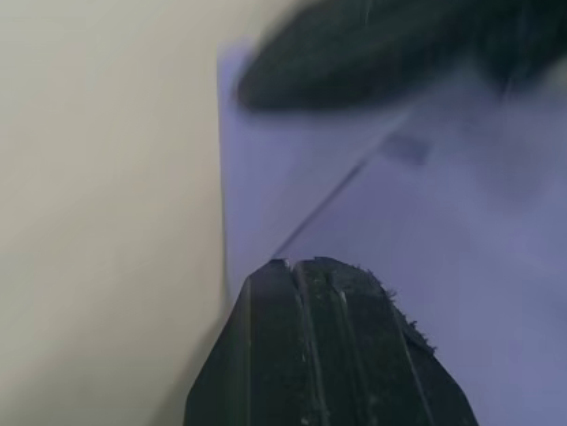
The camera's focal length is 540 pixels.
the surface at (401, 400) depth from viewpoint (inches) ... 2
distance from camera to the surface at (231, 320) (inches) ... 3
the surface at (256, 384) range from camera (inches) ... 2
distance camera to the surface at (329, 284) (inches) ... 3
camera depth of the surface at (355, 291) (inches) ... 3
distance the surface at (231, 320) to the surface at (401, 400) (inches) ... 1
